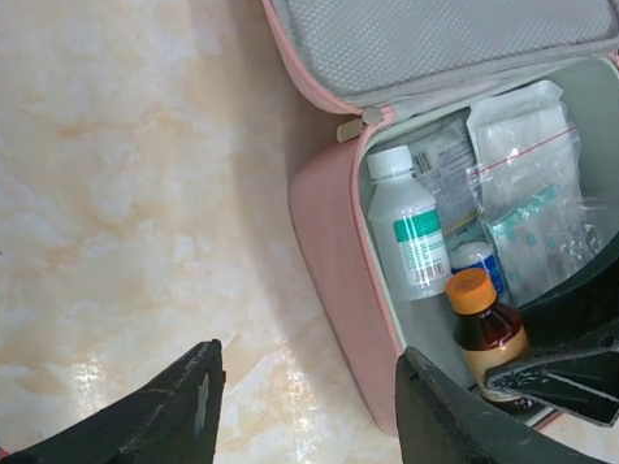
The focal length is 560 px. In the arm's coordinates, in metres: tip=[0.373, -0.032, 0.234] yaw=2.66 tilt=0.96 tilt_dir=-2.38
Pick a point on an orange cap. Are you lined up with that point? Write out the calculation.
Orange cap: pixel (472, 295)
Going straight down, the gripper lands at: (158, 324)
Error right in the image ≈ 0.180 m
Error up in the image ≈ 0.018 m
Image right, in the arm's axes = (cos(yaw), sin(yaw)) = (cos(2.66), sin(2.66)) = (-0.886, 0.463)
Image up, in the arm's axes = (-sin(yaw), cos(yaw)) = (-0.463, -0.886)
Move = error right × image right + error up × image up = 0.180 × (-0.886, 0.463) + 0.018 × (-0.463, -0.886) = (-0.168, 0.067) m
New position = tip + move = (0.373, -0.032) + (-0.168, 0.067) = (0.205, 0.035) m
Length of the move = √((-0.168)² + 0.067²) = 0.181 m
Lined up (within 0.02 m)? 0.181 ≥ 0.02, so no
